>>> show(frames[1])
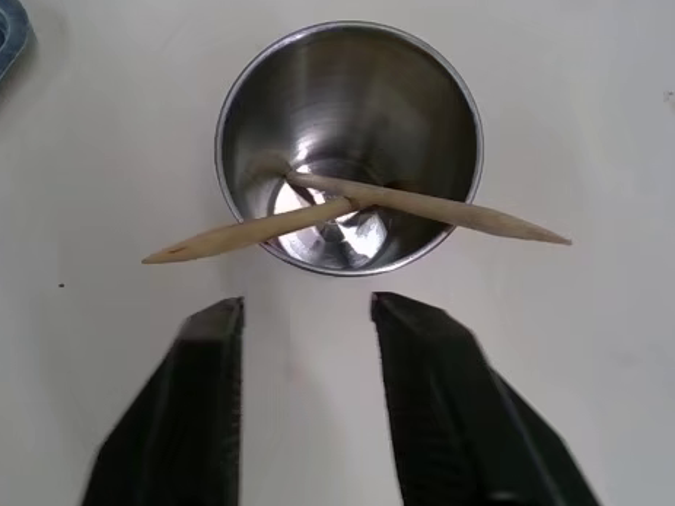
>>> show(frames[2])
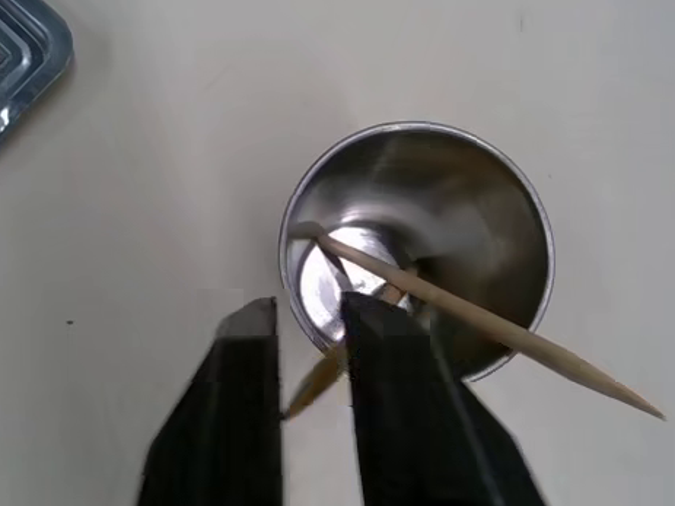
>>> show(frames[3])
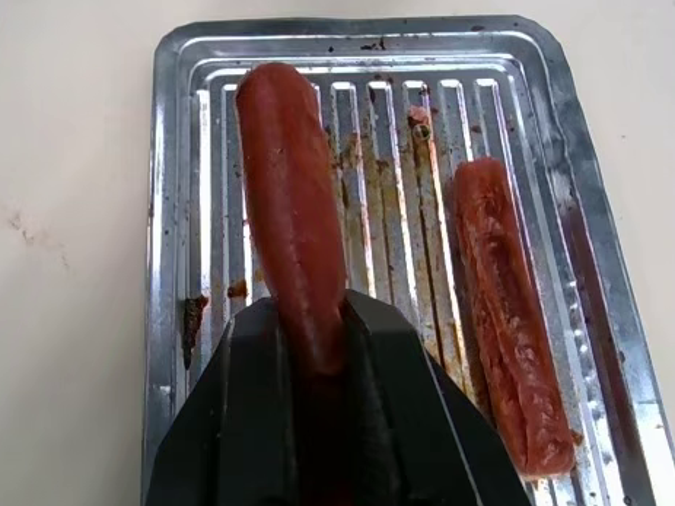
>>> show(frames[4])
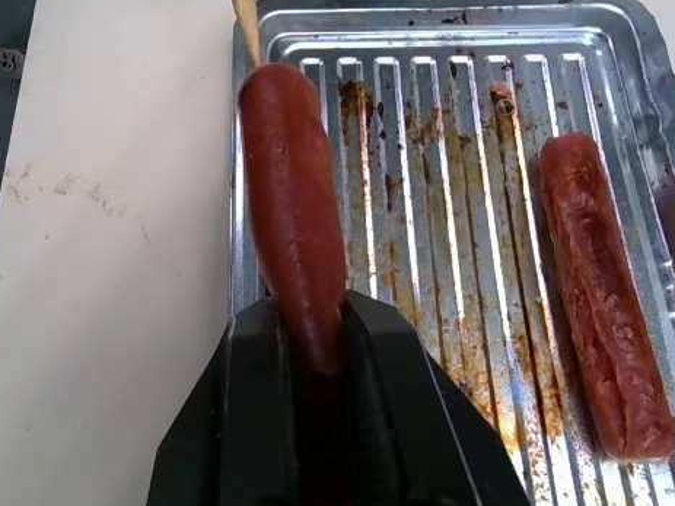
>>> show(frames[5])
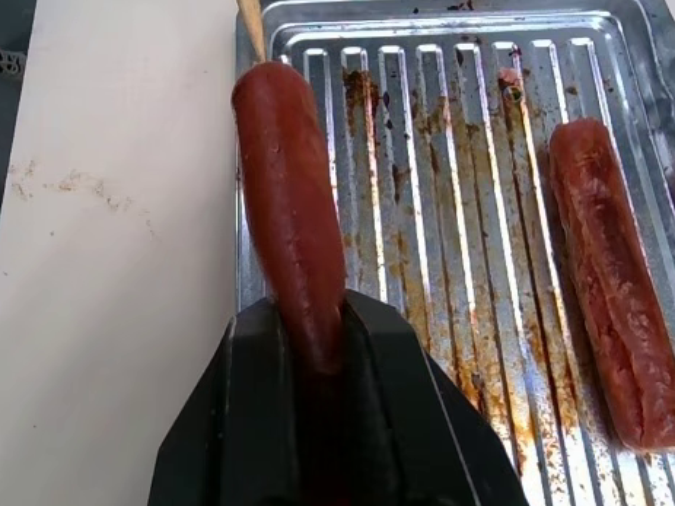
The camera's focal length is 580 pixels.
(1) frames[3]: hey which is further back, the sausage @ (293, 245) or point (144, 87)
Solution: point (144, 87)
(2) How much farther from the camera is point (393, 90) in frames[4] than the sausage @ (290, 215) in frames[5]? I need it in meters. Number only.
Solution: 0.109
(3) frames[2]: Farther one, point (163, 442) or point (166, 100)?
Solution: point (166, 100)
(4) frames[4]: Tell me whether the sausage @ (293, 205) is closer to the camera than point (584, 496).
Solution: yes
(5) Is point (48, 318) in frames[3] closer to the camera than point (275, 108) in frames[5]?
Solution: no
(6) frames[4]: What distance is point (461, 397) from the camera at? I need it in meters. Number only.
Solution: 0.070
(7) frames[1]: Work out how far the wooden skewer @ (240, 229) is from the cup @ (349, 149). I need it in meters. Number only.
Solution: 0.058
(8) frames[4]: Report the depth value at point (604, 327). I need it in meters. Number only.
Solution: 0.163
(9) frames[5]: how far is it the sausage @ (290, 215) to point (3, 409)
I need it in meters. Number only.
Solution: 0.119
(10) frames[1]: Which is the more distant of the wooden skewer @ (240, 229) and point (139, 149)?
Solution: point (139, 149)
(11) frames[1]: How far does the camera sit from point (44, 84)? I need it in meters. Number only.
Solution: 0.229
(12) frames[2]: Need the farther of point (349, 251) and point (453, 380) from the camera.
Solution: point (349, 251)
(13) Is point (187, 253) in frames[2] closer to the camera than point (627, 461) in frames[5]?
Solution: no
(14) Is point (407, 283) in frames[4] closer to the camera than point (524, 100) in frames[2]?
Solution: yes
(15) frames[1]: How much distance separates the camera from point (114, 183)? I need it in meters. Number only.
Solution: 0.226
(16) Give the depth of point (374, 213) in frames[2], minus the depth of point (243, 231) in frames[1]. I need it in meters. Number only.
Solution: 0.037
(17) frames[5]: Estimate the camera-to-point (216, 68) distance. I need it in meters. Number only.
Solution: 0.200
